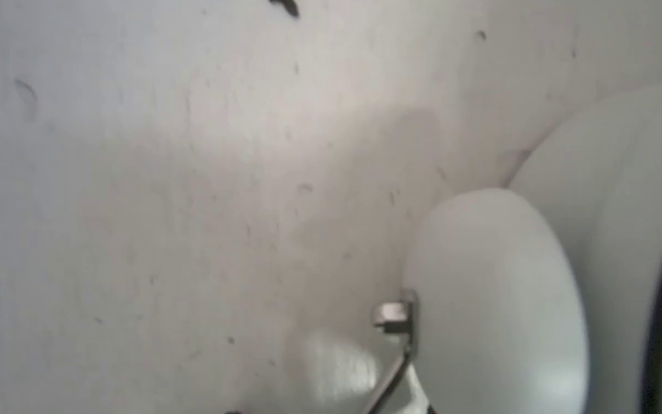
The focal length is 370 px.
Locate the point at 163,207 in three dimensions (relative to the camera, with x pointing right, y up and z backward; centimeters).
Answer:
(-4.2, 0.0, -8.7)

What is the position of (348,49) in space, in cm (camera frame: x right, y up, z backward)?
(0.4, 3.8, -9.5)

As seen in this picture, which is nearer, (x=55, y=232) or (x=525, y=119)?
(x=55, y=232)

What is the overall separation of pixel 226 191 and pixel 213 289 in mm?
24

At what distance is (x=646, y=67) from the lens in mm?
119

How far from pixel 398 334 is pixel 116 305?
0.228ft

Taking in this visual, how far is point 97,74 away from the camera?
3.17 inches

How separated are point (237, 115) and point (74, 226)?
0.047 m

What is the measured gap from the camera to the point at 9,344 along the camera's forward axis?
3.17 inches

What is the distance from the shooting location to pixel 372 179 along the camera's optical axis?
3.91 inches

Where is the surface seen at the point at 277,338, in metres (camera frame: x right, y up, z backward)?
(-0.014, -0.032, -0.096)

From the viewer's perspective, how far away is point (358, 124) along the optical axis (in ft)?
0.321

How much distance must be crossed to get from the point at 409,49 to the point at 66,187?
0.093 meters

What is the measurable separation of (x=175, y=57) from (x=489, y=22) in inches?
3.31

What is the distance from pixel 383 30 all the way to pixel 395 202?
42 millimetres

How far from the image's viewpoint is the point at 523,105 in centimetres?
10.9

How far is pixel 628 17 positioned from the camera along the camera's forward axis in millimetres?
116

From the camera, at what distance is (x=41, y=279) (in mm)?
81

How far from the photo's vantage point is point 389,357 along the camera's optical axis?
104 millimetres

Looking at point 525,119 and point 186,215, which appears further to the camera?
point 525,119

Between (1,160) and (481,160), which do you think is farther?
(481,160)
